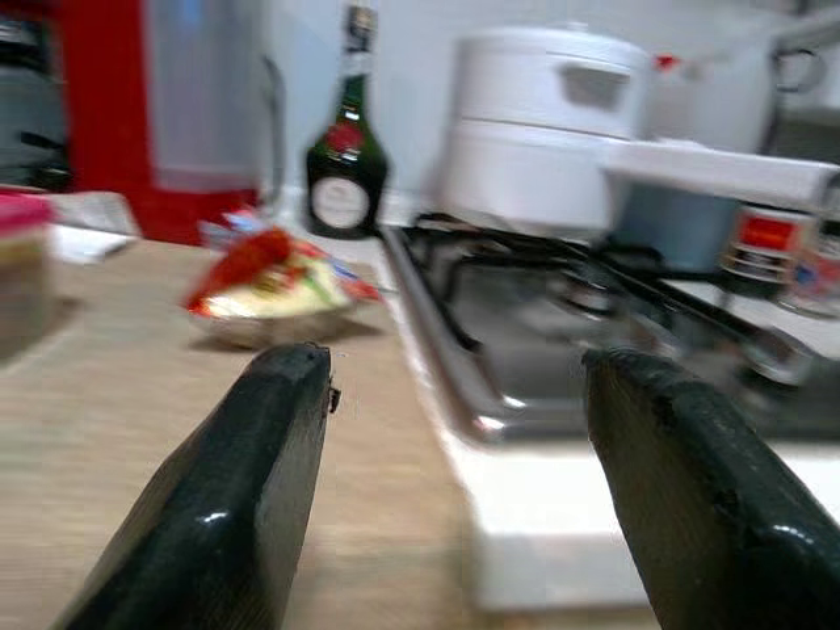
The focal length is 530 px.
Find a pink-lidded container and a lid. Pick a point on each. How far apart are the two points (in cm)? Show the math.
Pink-lidded container: at (24, 213), depth ≈ 23.4 cm
Lid: at (572, 40), depth ≈ 44.7 cm
Difference in the image plane ≈ 35.8 cm
Depth difference = 44.7 - 23.4 = 21.3 cm
Straight-line distance = √(difference in the image plane² + depth difference²) = √(35.8² + 21.3²) = 41.7 cm
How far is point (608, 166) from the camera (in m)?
0.47
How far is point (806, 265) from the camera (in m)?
0.54
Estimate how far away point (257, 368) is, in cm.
8.3
